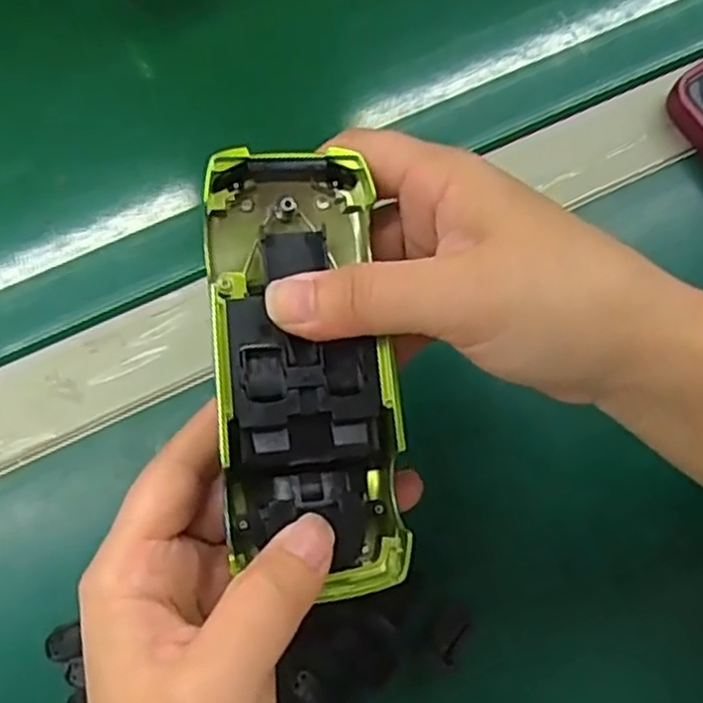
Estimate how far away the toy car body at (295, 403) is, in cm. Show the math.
Endpoints: (289, 152), (323, 604)
Real span ≈ 13.7 cm
Span in pixels = √((323 - 289)² + (604 - 152)²) = 453 px
Focal length ≈ 750 px
Distance = focal length × real span / span in pixels = 750 × 13.7 / 453 = 22.7 cm
